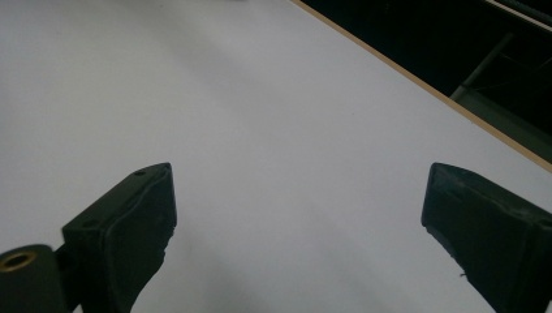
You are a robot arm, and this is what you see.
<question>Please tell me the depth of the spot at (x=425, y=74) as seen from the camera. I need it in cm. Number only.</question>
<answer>157.2</answer>
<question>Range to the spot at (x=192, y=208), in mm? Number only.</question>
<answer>154</answer>
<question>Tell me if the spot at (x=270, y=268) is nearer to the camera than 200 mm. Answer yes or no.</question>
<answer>yes</answer>
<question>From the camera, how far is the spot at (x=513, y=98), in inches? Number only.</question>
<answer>54.1</answer>
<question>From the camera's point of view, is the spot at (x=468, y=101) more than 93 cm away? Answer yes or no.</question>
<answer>yes</answer>
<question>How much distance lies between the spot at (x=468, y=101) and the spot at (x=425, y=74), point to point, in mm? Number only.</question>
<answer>265</answer>
